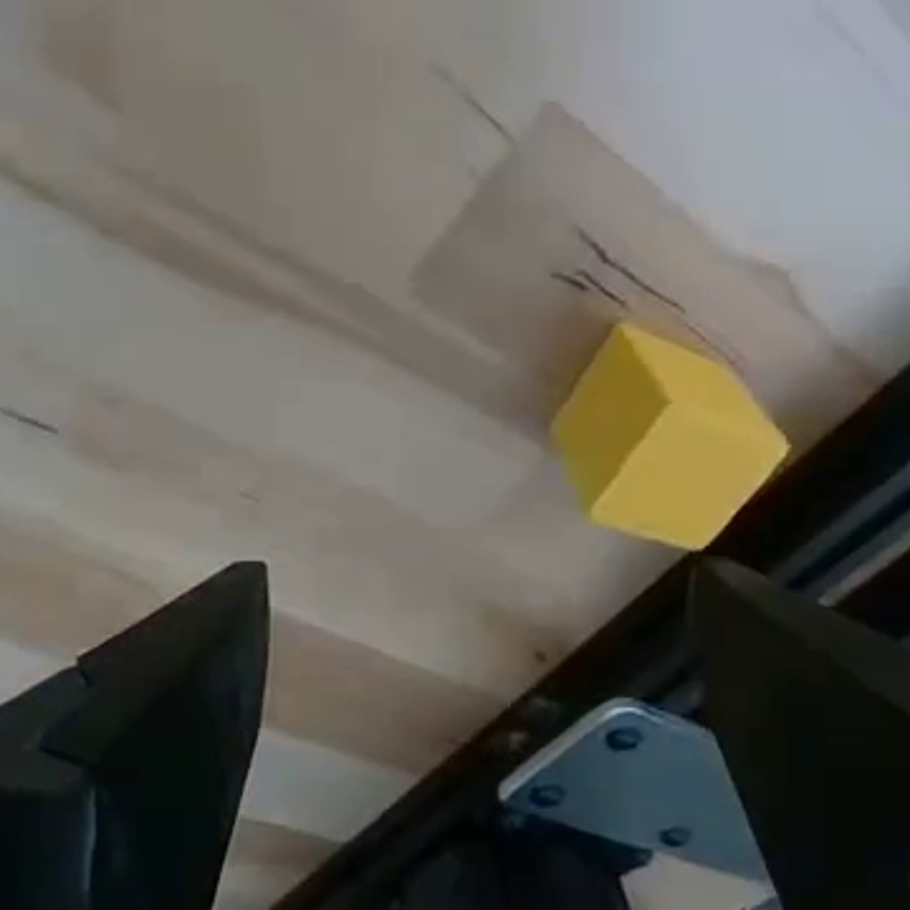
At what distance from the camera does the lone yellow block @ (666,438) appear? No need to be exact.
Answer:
6 inches.
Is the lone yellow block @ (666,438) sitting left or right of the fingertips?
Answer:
Right.
